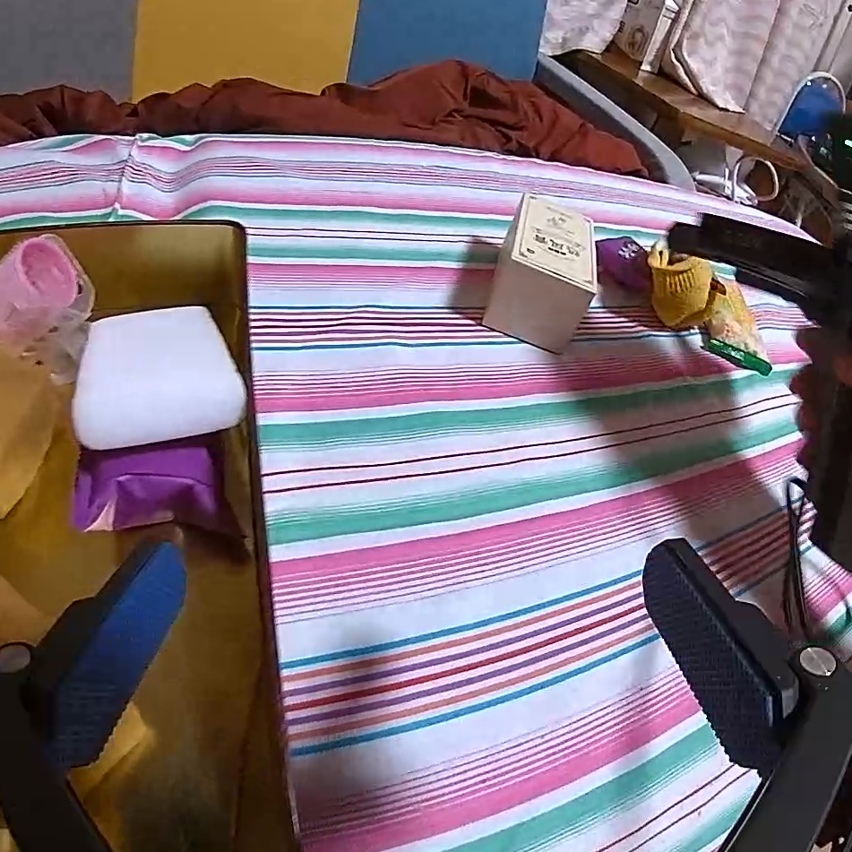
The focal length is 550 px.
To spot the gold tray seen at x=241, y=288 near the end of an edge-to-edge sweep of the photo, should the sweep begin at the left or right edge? right
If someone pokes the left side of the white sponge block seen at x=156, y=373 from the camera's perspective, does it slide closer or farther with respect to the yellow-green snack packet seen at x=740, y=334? closer
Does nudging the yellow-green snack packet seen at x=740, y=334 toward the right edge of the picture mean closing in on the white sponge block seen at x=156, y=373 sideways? no
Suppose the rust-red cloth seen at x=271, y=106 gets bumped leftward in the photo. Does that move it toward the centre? no
